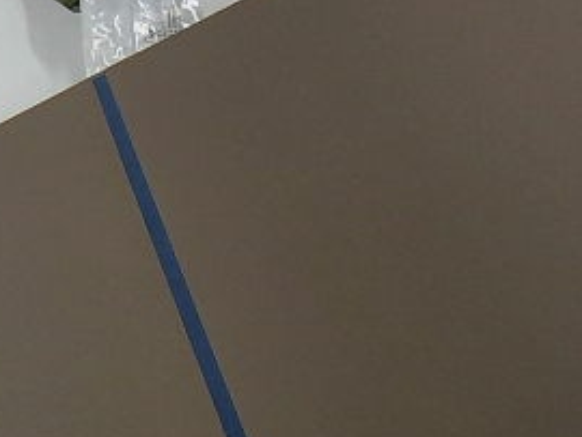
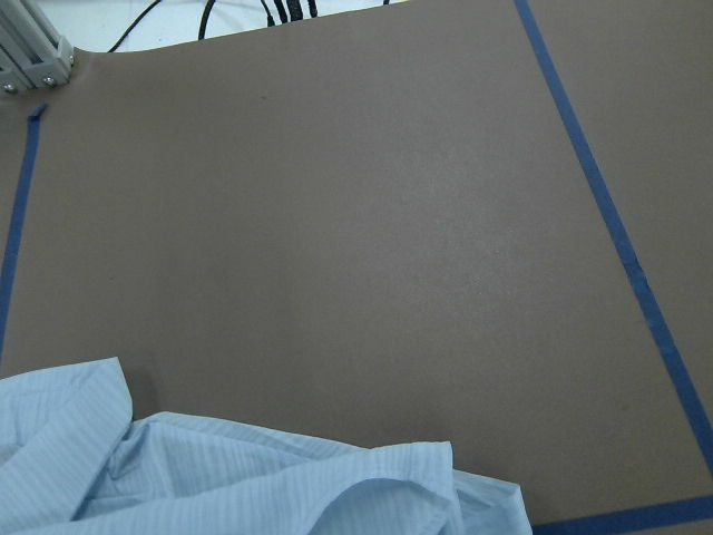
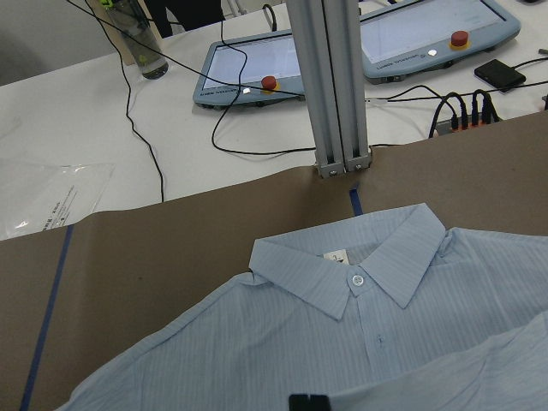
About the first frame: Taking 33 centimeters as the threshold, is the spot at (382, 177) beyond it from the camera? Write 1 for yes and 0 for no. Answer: 1
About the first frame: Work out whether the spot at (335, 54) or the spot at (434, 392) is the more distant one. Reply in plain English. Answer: Of the two, the spot at (335, 54) and the spot at (434, 392), the farther is the spot at (335, 54).
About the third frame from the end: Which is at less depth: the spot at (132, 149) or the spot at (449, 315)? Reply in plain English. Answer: Between the spot at (132, 149) and the spot at (449, 315), the one more in the foreground is the spot at (449, 315).
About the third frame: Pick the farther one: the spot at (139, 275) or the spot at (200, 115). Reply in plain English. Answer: From the camera's viewpoint, the farther of the spot at (139, 275) and the spot at (200, 115) is the spot at (200, 115).
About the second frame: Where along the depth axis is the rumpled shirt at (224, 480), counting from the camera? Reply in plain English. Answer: The distance from the camera to the rumpled shirt at (224, 480) is 27.6 centimeters.
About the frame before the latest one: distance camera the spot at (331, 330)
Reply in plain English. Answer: The range from the camera to the spot at (331, 330) is 30.9 centimeters.
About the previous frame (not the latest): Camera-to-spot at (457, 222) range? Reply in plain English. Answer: The spot at (457, 222) lies at roughly 33.4 centimeters from the camera.
